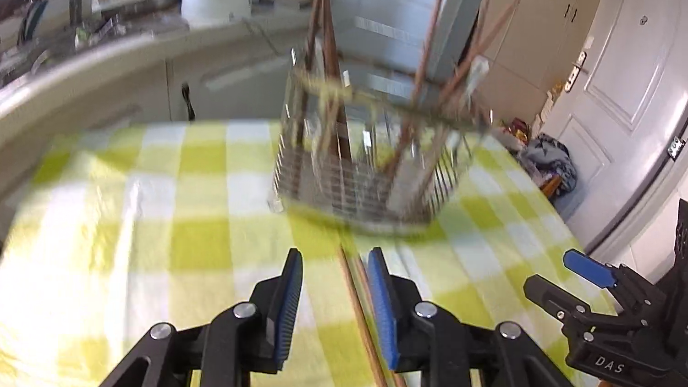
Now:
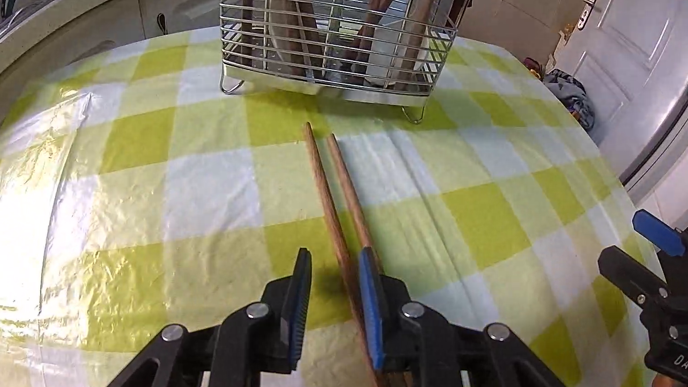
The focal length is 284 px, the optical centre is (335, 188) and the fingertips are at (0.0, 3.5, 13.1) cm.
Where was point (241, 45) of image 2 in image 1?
[290, 179]
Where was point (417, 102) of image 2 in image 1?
[421, 229]
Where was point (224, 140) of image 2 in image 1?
[277, 256]
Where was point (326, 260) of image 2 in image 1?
[358, 347]
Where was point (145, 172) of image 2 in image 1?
[215, 277]
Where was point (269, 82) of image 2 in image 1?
[311, 211]
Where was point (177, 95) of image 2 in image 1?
[228, 203]
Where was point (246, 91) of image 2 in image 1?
[288, 209]
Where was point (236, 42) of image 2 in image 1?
[287, 176]
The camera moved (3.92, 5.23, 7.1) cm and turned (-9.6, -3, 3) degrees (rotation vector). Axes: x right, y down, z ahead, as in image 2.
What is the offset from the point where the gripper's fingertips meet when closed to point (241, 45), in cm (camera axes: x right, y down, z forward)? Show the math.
Match in image 1: (290, 179)
Lens distortion: too large to triangulate
Depth ≈ 16.6 cm
Right of the camera ≈ -6.3 cm
Down from the camera ≈ -9.6 cm
From the fingertips = (right, down, depth) − fingertips = (-6.3, -9.6, 16.6) − (0.0, 3.5, 13.1) = (-6.3, -13.1, 3.5) cm
Between the fingers? no
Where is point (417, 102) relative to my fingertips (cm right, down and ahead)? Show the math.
Match in image 1: (421, 229)
Lens distortion: too large to triangulate
Depth ≈ 19.2 cm
Right of the camera ≈ 5.9 cm
Down from the camera ≈ -6.2 cm
From the fingertips = (right, down, depth) − fingertips = (5.9, -6.2, 19.2) − (0.0, 3.5, 13.1) = (5.9, -9.7, 6.1) cm
Between the fingers? no
